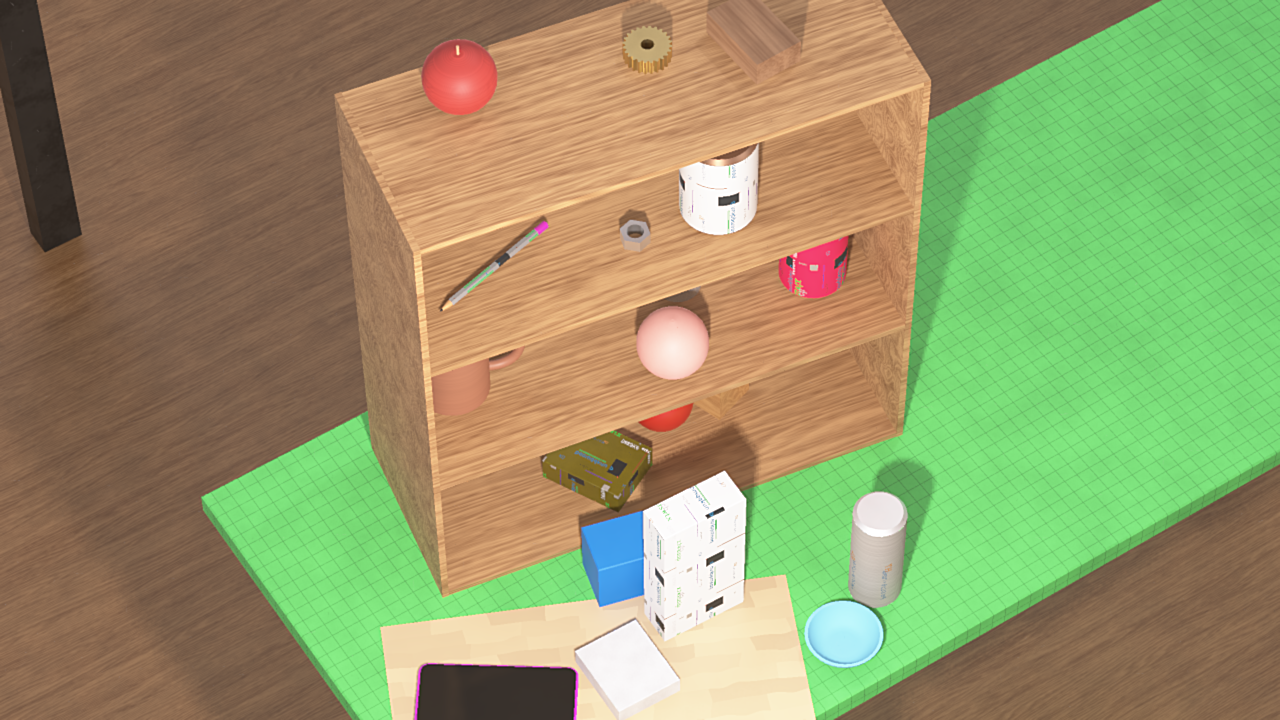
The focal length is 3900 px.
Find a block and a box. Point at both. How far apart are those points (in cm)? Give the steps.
Block: at (753, 38), depth: about 355.4 cm
Box: at (600, 468), depth: about 393.2 cm
Offset in the image plane: about 42.7 cm
Depth offset = 393.2 - 355.4 = 37.8 cm
Total distance = sqrt(offset in the image plane^2 + depth offset^2) = sqrt(42.7^2 + 37.8^2) = 57.0 cm
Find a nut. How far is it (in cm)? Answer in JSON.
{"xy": [634, 229], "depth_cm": 368.1}
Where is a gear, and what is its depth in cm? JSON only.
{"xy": [647, 50], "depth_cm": 356.2}
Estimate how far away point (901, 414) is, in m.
3.97
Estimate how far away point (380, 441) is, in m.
3.93
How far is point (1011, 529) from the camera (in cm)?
392.9
